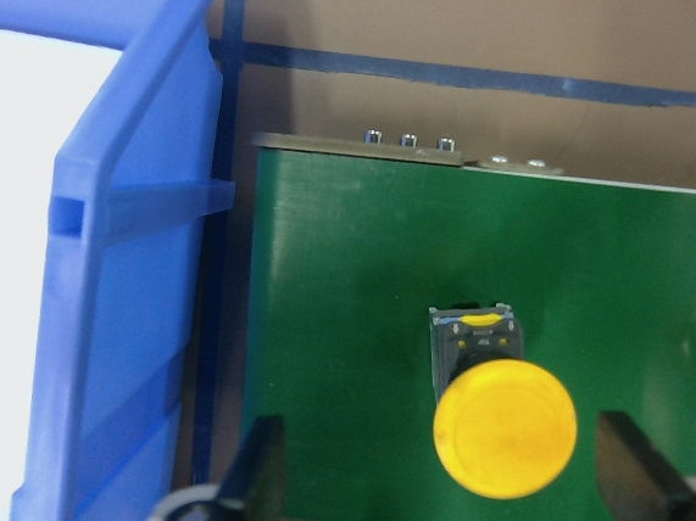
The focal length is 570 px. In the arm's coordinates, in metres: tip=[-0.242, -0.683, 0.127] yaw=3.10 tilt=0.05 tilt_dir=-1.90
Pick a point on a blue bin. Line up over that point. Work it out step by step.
Blue bin: at (134, 189)
Where the gripper would land: (436, 431)
Offset right in the image ≈ -0.093 m
Offset up in the image ≈ 0.071 m
Image right, in the arm's axes = (cos(yaw), sin(yaw)) = (cos(3.10), sin(3.10)) = (-0.999, 0.042)
Image up, in the arm's axes = (-sin(yaw), cos(yaw)) = (-0.042, -0.999)
Move = offset right * image right + offset up * image up = -0.093 * (-0.999, 0.042) + 0.071 * (-0.042, -0.999) = (0.090, -0.075) m
Goal = tip + move = (-0.242, -0.683) + (0.090, -0.075) = (-0.152, -0.758) m
Distance to move = sqrt(0.090^2 + (-0.075)^2) = 0.117 m
Lined up before moving (within 0.02 m)? 0.117 >= 0.02, so no
